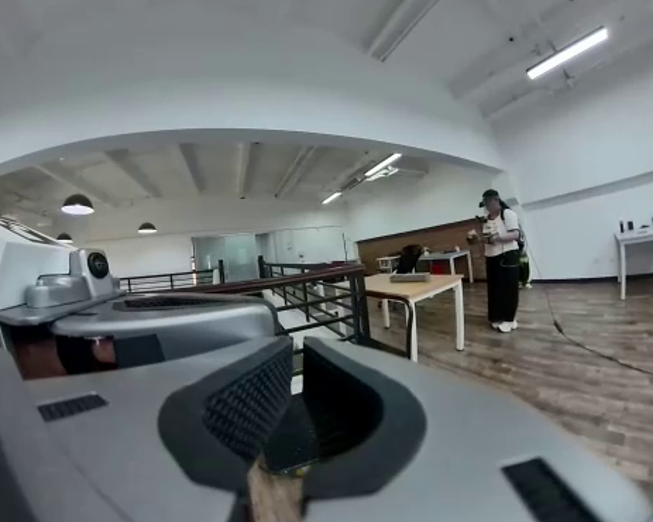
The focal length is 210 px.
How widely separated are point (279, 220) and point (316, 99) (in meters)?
5.522

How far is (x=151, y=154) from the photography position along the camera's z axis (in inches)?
133.37

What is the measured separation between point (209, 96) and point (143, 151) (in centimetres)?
367.9

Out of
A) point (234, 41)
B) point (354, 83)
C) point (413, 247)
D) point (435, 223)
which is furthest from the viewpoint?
point (435, 223)

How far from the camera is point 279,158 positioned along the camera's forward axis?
4871mm

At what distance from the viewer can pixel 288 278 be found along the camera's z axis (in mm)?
1567

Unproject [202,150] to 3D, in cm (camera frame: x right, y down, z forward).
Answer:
(-272.4, -244.1, 384.3)

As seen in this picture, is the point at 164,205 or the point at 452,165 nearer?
the point at 452,165

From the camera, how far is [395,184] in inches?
238.80

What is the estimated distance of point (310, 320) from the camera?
326.0 cm

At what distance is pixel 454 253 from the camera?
459.8 centimetres

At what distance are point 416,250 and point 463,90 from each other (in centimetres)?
274.9

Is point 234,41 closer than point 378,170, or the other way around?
point 234,41

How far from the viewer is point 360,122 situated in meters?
1.844

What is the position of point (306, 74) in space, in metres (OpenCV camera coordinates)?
(-0.138, -1.805, 1.615)

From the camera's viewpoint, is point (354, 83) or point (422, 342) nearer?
point (354, 83)

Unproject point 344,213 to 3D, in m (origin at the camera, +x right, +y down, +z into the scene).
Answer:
(0.658, -1.632, 7.337)

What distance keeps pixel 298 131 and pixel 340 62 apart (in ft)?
3.891

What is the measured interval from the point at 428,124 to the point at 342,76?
1253 millimetres

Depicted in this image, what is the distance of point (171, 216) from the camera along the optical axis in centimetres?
557.4

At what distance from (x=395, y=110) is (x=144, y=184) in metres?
6.142

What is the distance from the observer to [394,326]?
3.041m

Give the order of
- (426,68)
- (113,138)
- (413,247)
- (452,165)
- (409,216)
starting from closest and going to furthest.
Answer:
(113,138), (426,68), (413,247), (452,165), (409,216)
